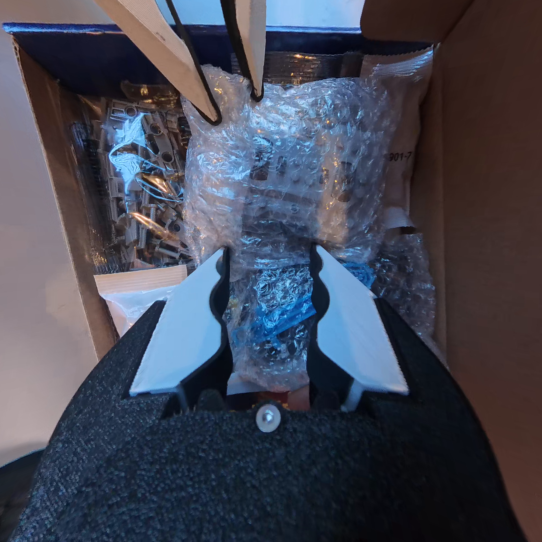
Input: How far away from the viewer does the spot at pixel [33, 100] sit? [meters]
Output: About 0.108 meters from the camera.
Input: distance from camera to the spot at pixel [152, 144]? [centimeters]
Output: Somewhere near 13.2 centimeters.
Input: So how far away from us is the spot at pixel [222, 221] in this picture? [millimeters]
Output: The spot at pixel [222, 221] sits about 119 millimeters away.
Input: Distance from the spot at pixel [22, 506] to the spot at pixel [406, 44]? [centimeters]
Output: Just about 38.8 centimeters.
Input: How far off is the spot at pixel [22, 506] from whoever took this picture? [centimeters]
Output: Somewhere near 15.7 centimeters.
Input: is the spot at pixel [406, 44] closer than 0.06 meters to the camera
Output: No
